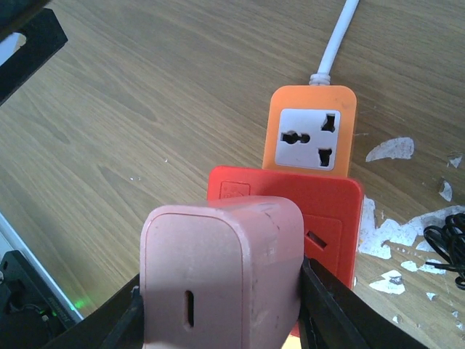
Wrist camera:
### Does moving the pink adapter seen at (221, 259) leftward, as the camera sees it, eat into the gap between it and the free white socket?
no

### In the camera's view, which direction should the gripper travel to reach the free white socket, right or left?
right

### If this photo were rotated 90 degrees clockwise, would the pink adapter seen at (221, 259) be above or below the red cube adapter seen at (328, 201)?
above

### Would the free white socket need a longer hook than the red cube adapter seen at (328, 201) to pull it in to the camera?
yes

